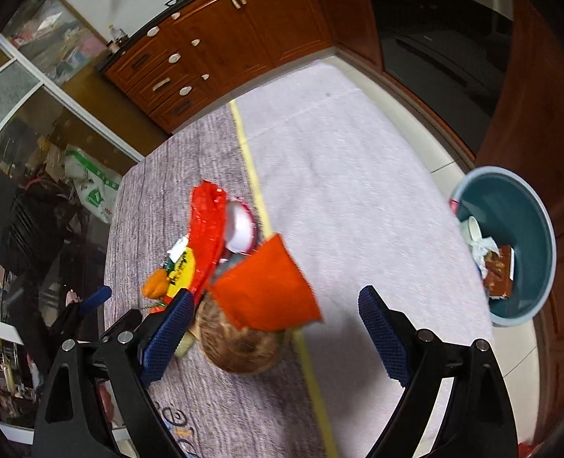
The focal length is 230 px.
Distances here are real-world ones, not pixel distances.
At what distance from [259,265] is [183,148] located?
0.352 m

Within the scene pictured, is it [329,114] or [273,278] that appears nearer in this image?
[273,278]

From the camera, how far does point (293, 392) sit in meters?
0.186

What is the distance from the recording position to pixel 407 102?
0.825m

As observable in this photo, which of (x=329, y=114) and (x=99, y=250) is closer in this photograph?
(x=329, y=114)

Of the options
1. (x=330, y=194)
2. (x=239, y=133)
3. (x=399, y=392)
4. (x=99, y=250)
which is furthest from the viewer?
(x=99, y=250)

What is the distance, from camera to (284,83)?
1.221ft

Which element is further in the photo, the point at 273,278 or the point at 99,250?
the point at 99,250

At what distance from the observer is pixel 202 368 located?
226mm

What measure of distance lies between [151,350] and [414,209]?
24.7 centimetres

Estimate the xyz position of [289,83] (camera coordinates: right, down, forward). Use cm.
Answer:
(1.5, -27.6, 36.7)

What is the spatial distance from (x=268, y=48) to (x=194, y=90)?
51.1cm

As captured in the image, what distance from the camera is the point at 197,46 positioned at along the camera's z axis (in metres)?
0.867

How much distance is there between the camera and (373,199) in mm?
233

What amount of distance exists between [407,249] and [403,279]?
0.030 meters

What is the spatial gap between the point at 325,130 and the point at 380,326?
274 mm

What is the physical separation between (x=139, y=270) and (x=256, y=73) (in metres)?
1.320

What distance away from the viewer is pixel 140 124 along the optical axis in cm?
110.5

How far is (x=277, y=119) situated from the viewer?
1.100 feet

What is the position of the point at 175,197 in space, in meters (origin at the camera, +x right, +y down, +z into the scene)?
(-0.181, -0.053, 0.352)

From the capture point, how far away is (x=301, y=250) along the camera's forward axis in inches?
9.51

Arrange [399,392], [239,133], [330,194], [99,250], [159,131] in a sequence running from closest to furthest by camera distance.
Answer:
[399,392], [330,194], [239,133], [99,250], [159,131]

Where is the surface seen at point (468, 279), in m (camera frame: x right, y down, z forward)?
(0.185, 0.050, 0.164)
